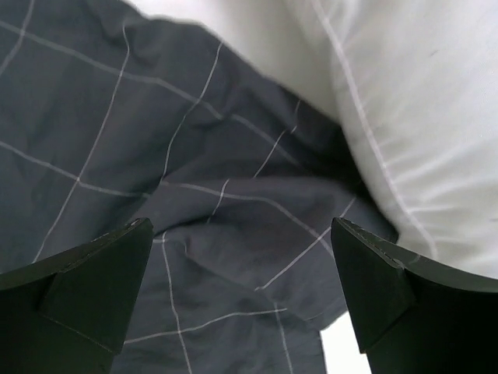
If the pillow near (414, 64) were picked up and set down at the grey cloth near (134, 117), it would have traveled across the image to the left.
versus the pillow near (414, 64), the grey cloth near (134, 117) in camera depth: farther
